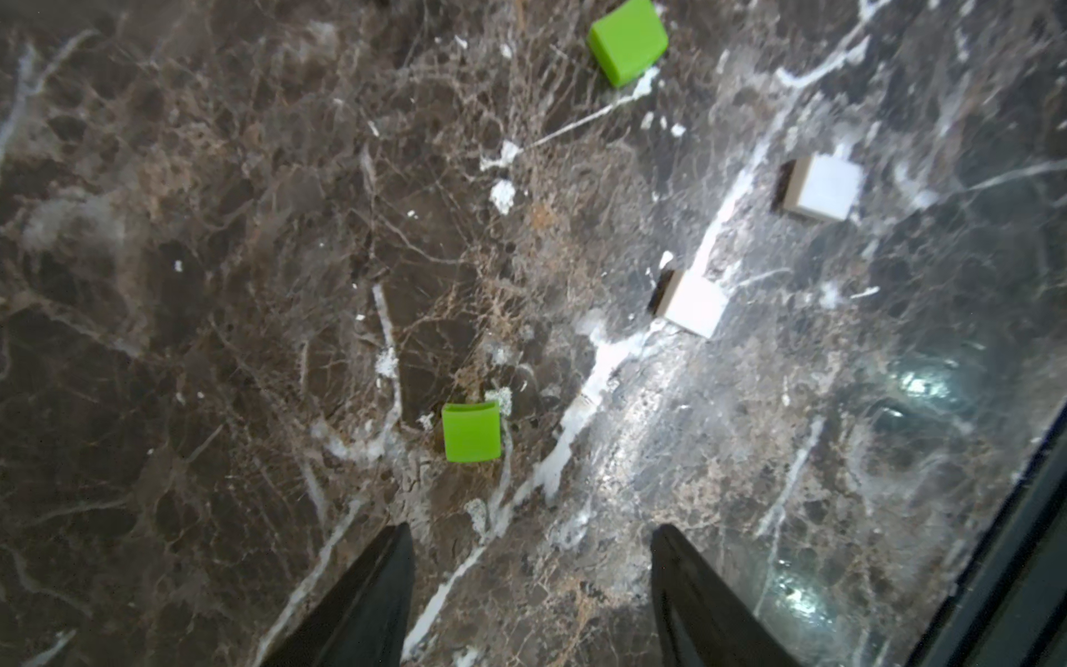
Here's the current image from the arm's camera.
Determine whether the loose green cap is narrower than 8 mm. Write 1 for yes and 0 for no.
0
